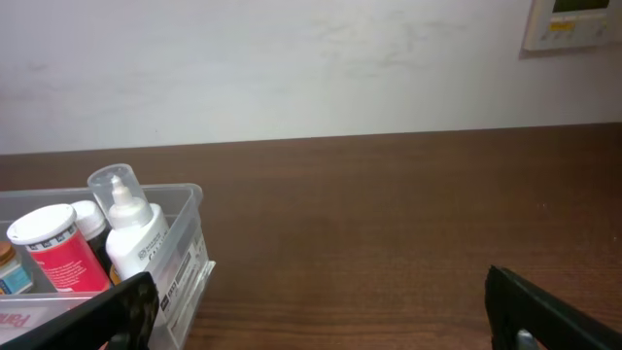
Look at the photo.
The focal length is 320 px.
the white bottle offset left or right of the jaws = 12.8cm left.
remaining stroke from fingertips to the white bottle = 12.5cm.
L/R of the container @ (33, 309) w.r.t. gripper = Left.
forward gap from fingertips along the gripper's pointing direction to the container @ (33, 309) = 7.9cm.
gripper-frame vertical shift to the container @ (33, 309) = 9.8cm down.
